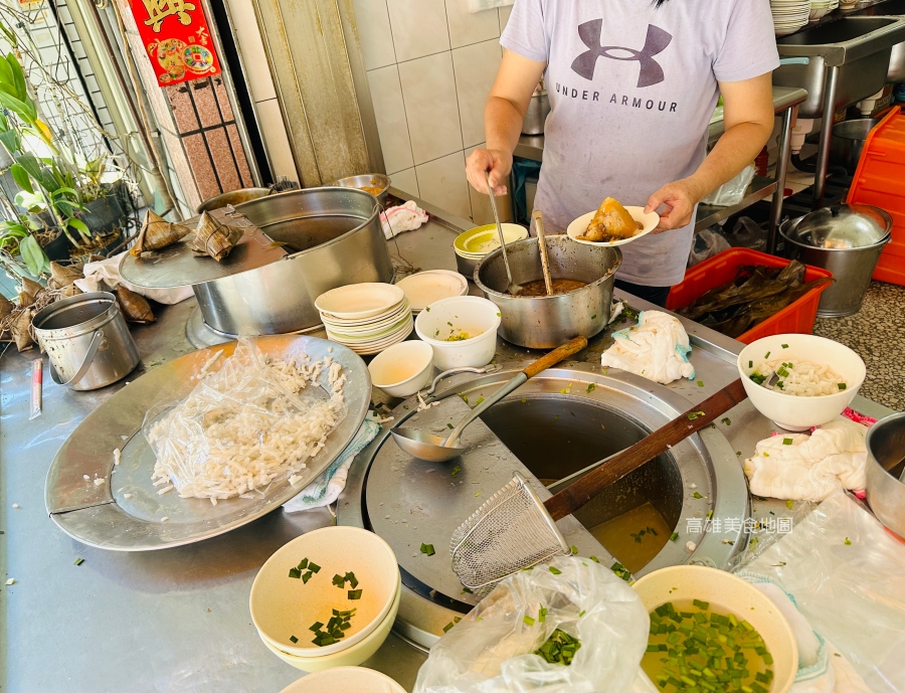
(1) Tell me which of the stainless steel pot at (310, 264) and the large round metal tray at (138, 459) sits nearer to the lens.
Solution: large round metal tray
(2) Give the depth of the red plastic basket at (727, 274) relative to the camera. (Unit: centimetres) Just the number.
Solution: 224.1
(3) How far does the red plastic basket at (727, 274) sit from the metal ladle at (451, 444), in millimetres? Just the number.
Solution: 1457
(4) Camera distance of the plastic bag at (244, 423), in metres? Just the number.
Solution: 1.099
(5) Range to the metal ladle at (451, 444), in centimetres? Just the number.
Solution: 106.9
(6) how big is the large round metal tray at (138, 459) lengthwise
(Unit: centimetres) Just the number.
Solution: 47.7
